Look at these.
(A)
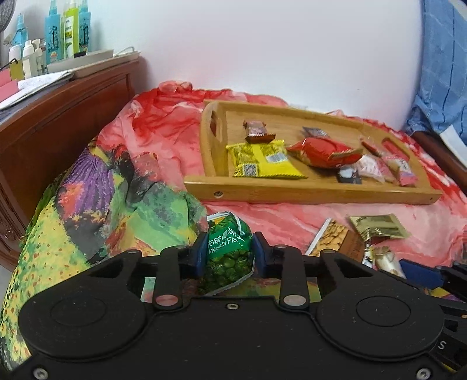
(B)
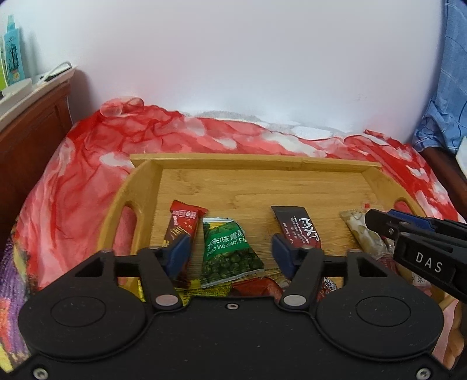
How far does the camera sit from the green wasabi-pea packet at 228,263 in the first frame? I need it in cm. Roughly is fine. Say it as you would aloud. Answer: Twelve centimetres
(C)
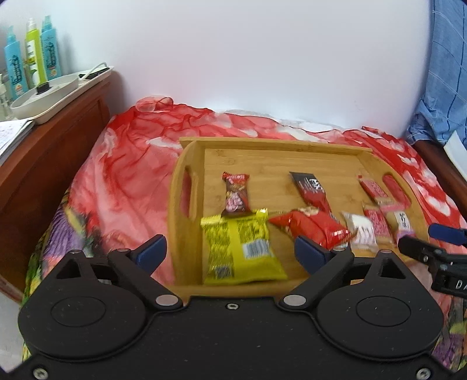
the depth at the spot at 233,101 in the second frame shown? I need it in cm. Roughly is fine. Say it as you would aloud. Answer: Forty-eight centimetres
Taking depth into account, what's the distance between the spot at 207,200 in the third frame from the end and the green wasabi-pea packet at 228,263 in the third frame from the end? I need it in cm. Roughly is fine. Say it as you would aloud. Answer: Nine centimetres
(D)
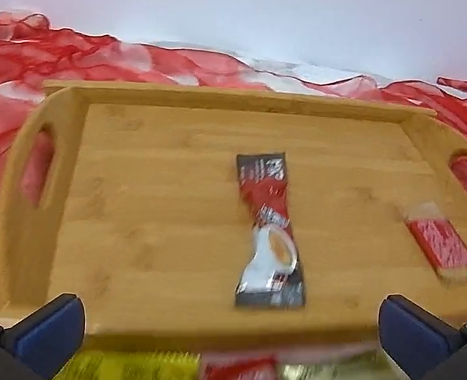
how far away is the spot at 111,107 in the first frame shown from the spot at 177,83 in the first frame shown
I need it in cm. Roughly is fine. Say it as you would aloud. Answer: Twenty-three centimetres
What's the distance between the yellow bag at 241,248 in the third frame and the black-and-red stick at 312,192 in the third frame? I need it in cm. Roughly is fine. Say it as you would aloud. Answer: Thirteen centimetres
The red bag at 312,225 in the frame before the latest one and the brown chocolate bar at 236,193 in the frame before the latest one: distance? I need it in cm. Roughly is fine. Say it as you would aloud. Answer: Ten centimetres
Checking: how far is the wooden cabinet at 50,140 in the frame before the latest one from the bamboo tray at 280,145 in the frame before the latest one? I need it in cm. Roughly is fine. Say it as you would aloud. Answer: Forty centimetres
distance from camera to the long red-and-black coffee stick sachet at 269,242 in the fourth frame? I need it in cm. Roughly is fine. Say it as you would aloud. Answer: Twenty-seven centimetres
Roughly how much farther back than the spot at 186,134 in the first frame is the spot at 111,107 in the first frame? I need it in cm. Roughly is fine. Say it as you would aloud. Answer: Ten centimetres
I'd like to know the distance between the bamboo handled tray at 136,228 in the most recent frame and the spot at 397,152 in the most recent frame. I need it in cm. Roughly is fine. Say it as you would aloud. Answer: Twenty-five centimetres
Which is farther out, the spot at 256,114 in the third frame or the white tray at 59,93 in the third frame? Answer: The spot at 256,114 in the third frame
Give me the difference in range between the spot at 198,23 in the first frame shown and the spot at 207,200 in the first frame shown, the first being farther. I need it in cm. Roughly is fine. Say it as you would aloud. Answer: Twenty-nine centimetres
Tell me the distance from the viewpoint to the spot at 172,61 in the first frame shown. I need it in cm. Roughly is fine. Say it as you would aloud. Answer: Fifty-six centimetres
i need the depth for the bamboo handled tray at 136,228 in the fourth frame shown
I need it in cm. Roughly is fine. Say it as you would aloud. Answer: Twenty-nine centimetres
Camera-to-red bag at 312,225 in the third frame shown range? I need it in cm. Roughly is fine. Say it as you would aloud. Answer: Twenty-one centimetres
